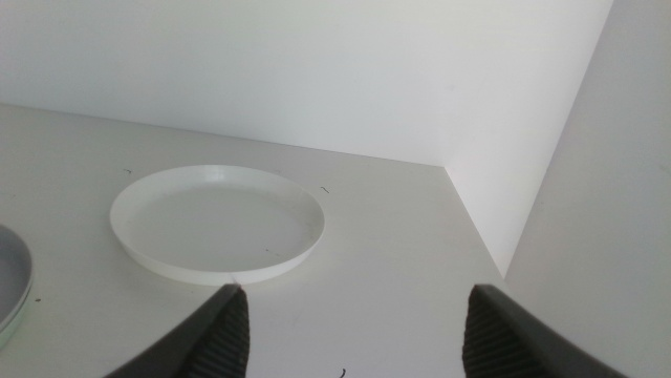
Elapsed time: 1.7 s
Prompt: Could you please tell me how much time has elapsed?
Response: The elapsed time is 1.7 s.

Prompt: Between the grey bowl near column 13, row 282 and the white bowl near column 218, row 223, how far is it?
Response: Roughly 167mm.

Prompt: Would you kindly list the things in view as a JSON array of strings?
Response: ["round white dish", "partly visible round container", "pale flat surface", "white walls", "two dark gripper fingers"]

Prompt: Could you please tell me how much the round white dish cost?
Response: I'm sorry, but I can't tell its price from a photo.

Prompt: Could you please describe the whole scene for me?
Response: A shallow round white dish sits on a pale flat surface, with another round container partly cut off at the left edge. Plain white walls stand behind and to the right. Two dark, blurry gripper fingers reach in from the bottom of the view.

Prompt: The spot at column 340, row 342: more than 440mm from the lens or not? Yes or no?
Response: No.

Prompt: Is the grey bowl near column 13, row 282 farther from the camera than the wall near column 314, row 63, or is it the other way around?
Response: The wall.

Prompt: Depth reading at the white bowl near column 218, row 223?
Response: Roughly 446mm.

